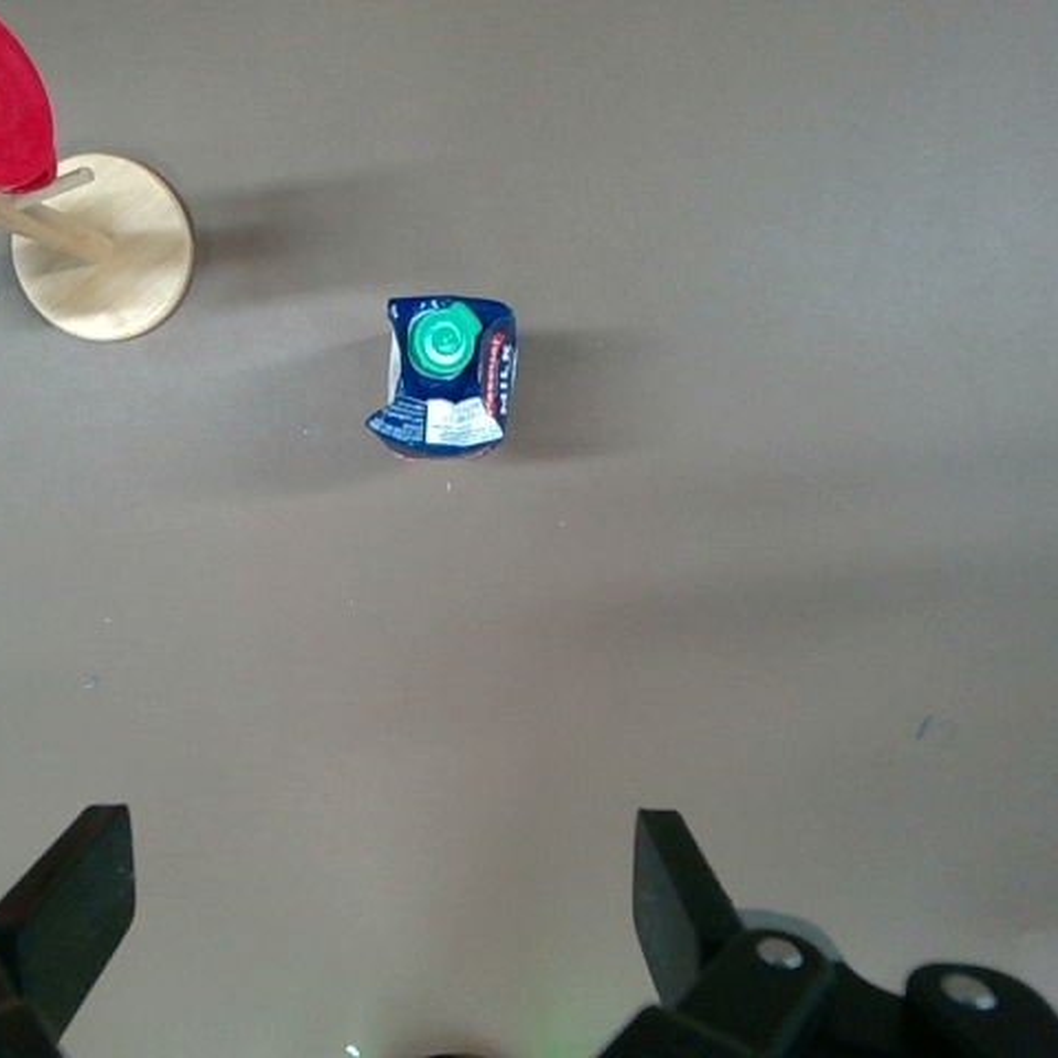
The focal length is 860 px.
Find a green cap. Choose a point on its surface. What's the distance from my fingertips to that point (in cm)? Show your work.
Where the fingertips would meet: pixel (383, 861), depth ≈ 16.4 cm
Green cap: pixel (441, 331), depth ≈ 40.7 cm
Forward = object depth − fingertip depth = 40.7 − 16.4 = 24.3 cm
Right of the fingertips ≈ 1.3 cm
Down from the fingertips ≈ -16.1 cm
Straight-line distance = √(forward² + right² + down²) = √(24.3² + 1.3² + (-16.1)²) = 29.2 cm
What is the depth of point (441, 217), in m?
0.585
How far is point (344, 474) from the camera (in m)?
0.618
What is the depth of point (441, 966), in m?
0.681
